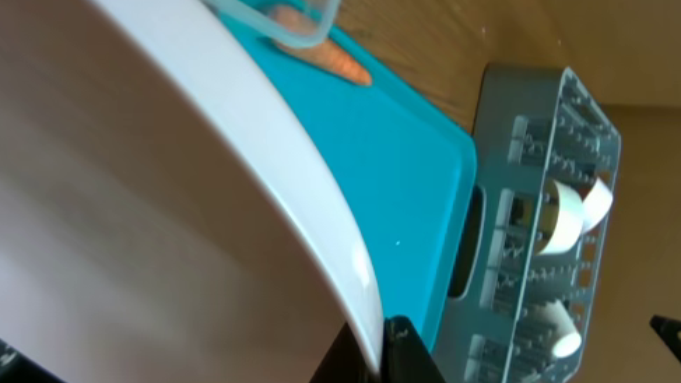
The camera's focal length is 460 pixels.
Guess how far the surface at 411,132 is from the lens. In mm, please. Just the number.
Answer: 478
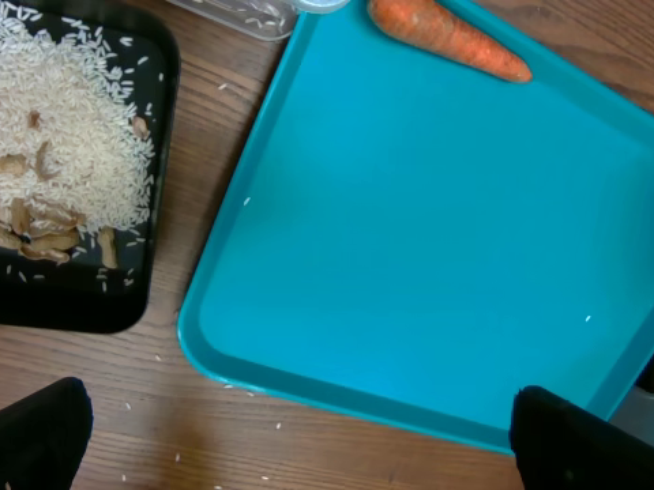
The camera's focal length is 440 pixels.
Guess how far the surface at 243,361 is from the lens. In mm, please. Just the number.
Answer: 333
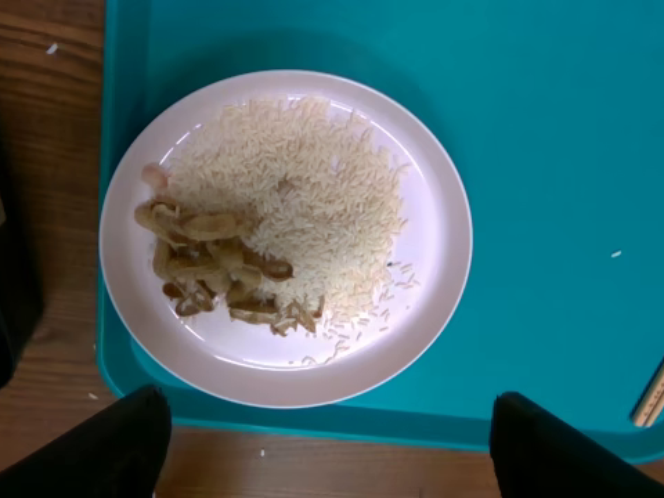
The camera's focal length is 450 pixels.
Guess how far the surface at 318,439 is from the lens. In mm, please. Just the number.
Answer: 307
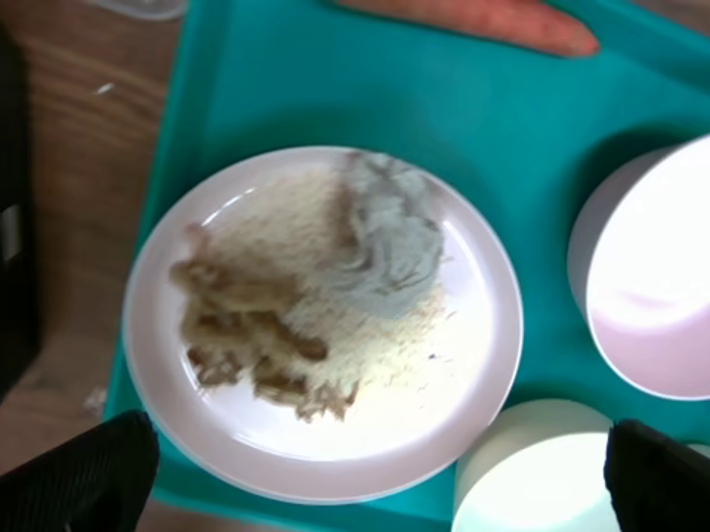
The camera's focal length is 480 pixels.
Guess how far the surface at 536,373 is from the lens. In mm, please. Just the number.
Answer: 257
